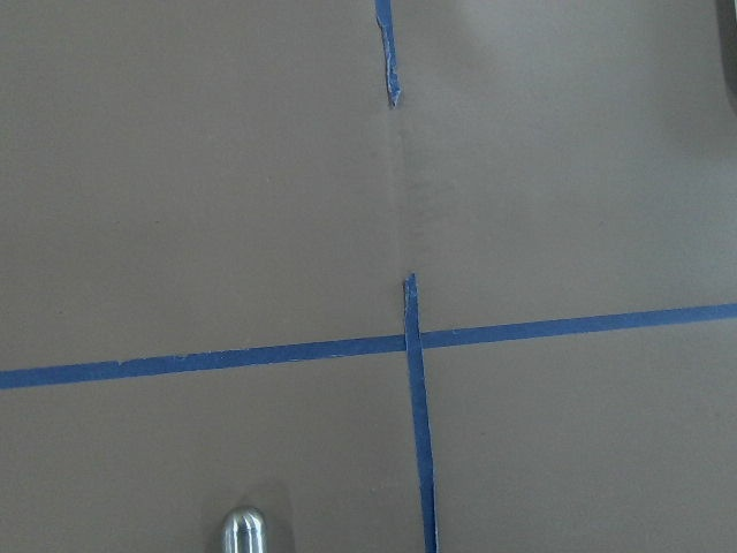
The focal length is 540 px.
* **point (x=268, y=83) depth:** 32.5 cm
* **point (x=682, y=373) depth:** 35.3 cm
* **point (x=342, y=323) depth:** 31.8 cm
* **point (x=47, y=362) depth:** 29.0 cm
* **point (x=190, y=417) depth:** 29.9 cm
* **point (x=585, y=122) depth:** 35.8 cm
